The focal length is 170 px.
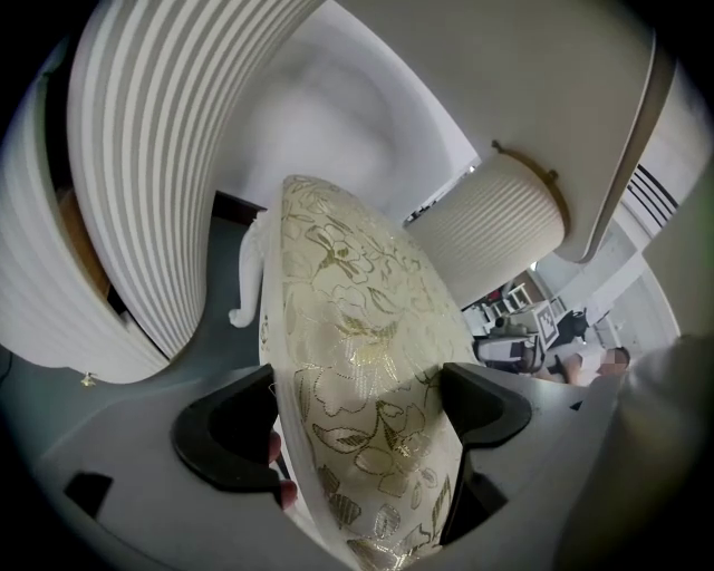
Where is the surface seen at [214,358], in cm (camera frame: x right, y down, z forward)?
(-31.3, 15.9, 27.7)

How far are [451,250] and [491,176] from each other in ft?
0.644

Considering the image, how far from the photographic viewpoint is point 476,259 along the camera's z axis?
0.329 meters

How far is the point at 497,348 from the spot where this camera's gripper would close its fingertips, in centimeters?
17.4

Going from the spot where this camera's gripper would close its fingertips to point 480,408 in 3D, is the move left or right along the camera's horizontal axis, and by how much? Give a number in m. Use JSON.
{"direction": "right", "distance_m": 0.051}

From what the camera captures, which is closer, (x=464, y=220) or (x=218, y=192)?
(x=464, y=220)

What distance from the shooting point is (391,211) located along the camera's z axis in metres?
0.710

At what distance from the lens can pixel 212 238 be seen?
501 mm

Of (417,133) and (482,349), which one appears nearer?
(482,349)

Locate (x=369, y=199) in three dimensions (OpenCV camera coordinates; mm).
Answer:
(37, -352, 647)

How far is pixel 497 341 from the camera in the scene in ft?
0.562

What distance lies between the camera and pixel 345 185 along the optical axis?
22.97 inches

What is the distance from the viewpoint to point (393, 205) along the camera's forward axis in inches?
27.04

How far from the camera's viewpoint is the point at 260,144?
1.333 feet

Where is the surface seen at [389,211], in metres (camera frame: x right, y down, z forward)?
(0.130, -0.327, 0.710)

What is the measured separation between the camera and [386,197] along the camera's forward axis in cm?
64.9

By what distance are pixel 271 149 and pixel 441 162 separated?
616mm

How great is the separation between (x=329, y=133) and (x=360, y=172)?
0.175 metres

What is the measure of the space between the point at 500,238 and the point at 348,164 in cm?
51.7

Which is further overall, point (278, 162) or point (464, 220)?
point (278, 162)

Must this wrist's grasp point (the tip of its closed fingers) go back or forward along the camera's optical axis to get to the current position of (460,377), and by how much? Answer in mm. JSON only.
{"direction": "back", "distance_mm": 27}

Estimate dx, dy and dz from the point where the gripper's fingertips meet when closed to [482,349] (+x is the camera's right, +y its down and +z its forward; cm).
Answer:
(14.2, 2.7, 6.4)

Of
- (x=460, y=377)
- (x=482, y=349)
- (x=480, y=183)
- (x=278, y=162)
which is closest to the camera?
(x=460, y=377)

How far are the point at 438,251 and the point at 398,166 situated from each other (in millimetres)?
397

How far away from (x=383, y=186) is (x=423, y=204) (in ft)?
0.710

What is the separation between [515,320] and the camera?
0.215 metres

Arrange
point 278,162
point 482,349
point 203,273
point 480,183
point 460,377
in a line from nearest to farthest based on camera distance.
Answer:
point 460,377 → point 482,349 → point 480,183 → point 203,273 → point 278,162
